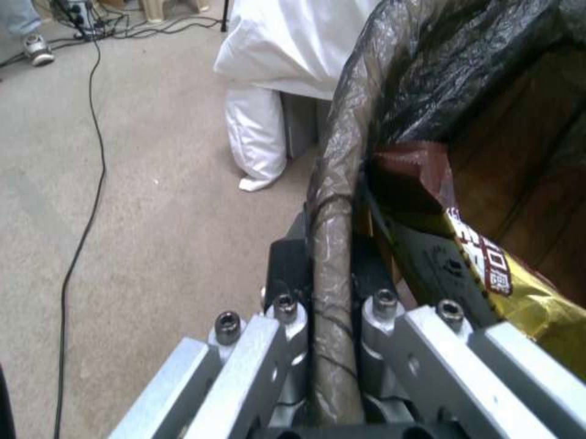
Operator: Quick one: depth of pixel 148,317?
Robot: 60.5 cm.
Operator: Quick one: depth of pixel 222,214?
Robot: 78.0 cm.
Operator: Quick one: depth of pixel 159,130?
Robot: 103.2 cm.
Operator: Quick one: depth of pixel 343,54?
Robot: 61.1 cm.
Operator: Quick one: depth of pixel 175,264?
Robot: 68.6 cm.
Operator: Quick one: depth of pixel 91,192?
Robot: 83.7 cm.
Operator: What's the distance to pixel 141,54 from the camera position?
Robot: 144.3 cm.
